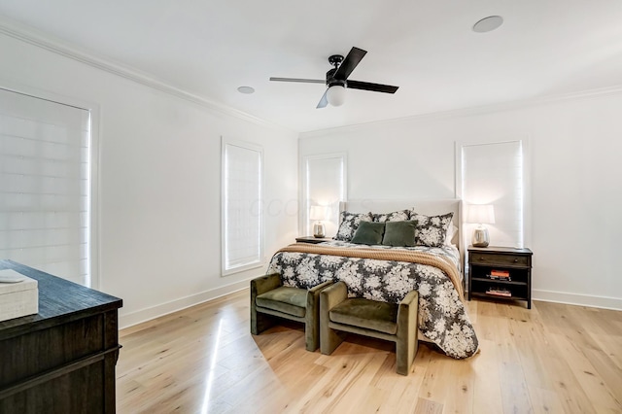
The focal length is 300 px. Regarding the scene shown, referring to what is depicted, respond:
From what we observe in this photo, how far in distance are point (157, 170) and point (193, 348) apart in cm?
197

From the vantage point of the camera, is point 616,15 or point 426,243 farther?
point 426,243

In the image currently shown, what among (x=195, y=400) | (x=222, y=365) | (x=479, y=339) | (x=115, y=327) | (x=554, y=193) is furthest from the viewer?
(x=554, y=193)

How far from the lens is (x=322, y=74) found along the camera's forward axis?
320 cm

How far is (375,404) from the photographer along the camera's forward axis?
75.9 inches

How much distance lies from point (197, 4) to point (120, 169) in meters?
1.83

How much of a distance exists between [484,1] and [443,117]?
2536mm

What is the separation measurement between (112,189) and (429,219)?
3.76 metres

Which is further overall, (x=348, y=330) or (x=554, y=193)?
(x=554, y=193)

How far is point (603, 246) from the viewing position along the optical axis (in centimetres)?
365

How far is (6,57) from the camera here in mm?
2396

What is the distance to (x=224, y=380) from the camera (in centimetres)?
221

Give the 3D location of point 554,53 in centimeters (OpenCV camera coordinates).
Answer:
(226, -142, 280)

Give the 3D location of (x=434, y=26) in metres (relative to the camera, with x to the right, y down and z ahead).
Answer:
(0.98, -1.42, 2.37)

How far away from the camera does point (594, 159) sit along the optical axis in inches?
146

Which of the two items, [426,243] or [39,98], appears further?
[426,243]

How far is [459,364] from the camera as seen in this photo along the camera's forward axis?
7.87 ft

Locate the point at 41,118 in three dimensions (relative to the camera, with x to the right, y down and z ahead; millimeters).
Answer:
(-2322, -766, 2596)

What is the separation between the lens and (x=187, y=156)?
376 centimetres

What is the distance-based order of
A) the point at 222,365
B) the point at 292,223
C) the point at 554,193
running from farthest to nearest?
the point at 292,223, the point at 554,193, the point at 222,365

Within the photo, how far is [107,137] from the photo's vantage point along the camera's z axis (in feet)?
9.83

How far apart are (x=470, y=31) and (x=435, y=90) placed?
1.24 meters

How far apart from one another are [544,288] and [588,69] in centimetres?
262
